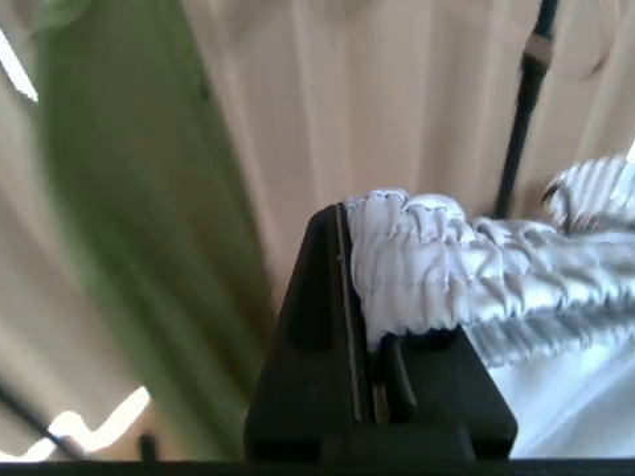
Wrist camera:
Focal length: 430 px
How do pixel (x=4, y=175) and pixel (x=335, y=185) compare, which is closer to the camera?
pixel (x=4, y=175)
Does pixel (x=372, y=150) appear deeper in the image than pixel (x=617, y=148)? Return a boolean.
False
How far does the camera sit from pixel (x=368, y=147)? Report lengths in mm. Leave out the unit.
746
What depth does the camera see pixel (x=238, y=58) at? Report lengths in mm. Leave out the unit.
574
What's the depth to pixel (x=12, y=188)? Report lengths in mm. Leave out the unit.
554
